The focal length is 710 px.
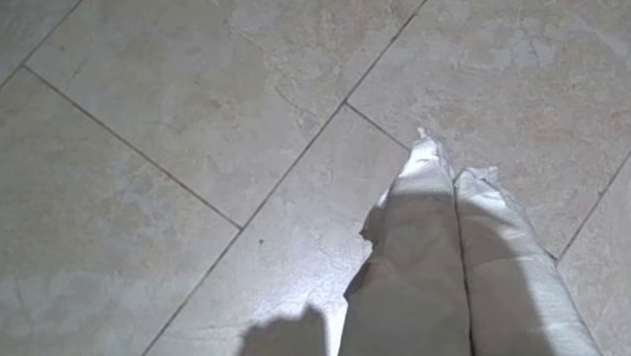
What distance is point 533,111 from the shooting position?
0.97 meters

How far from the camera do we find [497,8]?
1.01m

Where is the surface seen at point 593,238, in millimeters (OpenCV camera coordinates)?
(371, 80, 925)

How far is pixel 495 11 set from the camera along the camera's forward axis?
1.01m

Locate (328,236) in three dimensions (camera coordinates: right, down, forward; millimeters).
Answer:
(17, 75, 926)

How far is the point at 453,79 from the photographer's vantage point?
98.1 centimetres

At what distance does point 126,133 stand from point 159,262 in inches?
6.91

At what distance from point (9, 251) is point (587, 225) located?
744 millimetres

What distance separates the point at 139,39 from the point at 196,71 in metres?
0.09

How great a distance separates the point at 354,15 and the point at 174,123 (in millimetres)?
286

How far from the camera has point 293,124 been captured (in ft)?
3.16

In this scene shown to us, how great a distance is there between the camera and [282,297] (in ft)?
2.97

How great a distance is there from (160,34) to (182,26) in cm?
3.1

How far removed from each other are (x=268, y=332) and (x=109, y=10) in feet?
1.58

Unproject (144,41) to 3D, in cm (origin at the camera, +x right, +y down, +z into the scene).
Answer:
(-22.6, -18.2, 99.1)

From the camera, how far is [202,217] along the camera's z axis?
93.2cm

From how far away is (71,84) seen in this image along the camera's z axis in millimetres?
974

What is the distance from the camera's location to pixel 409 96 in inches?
38.38
